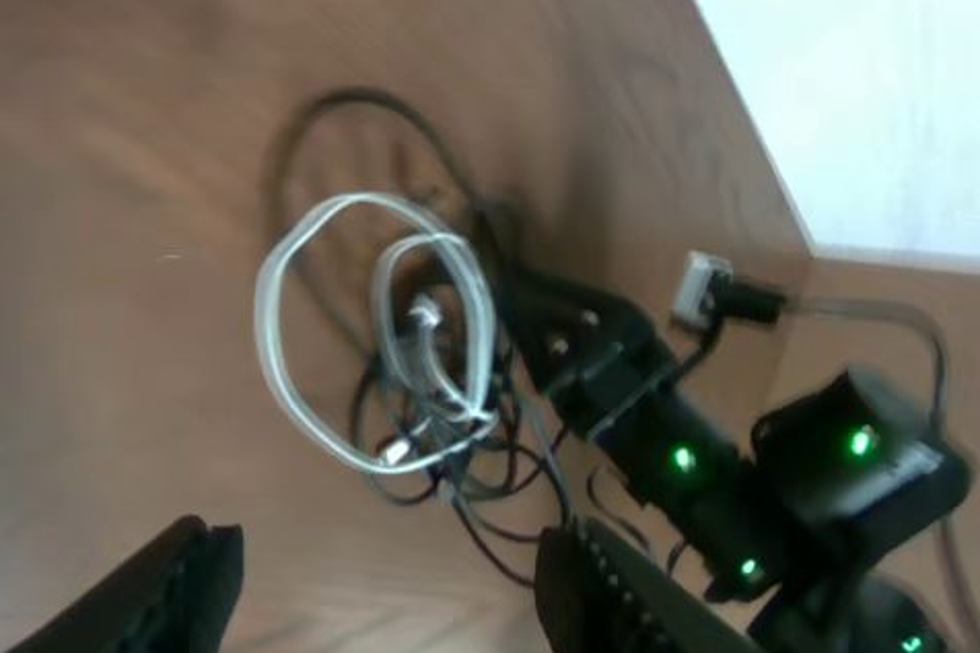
<question>Under 200 mm from my fingertips to the white plug seen at 705,266? Reply YES or NO.</question>
<answer>NO</answer>
